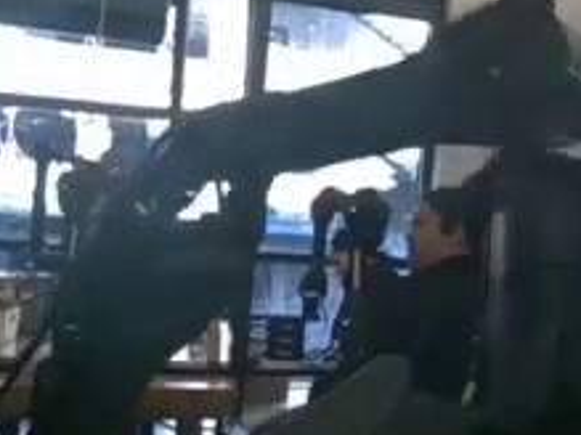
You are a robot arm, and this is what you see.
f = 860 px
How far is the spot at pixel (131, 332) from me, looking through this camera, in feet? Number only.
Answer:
1.7
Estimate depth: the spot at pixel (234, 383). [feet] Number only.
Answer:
6.3
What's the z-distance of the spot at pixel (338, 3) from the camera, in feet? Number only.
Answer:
15.3
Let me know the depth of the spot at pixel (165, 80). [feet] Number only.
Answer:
14.9
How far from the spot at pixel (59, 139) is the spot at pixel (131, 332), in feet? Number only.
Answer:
13.5
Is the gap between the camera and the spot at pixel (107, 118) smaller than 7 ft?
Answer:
No
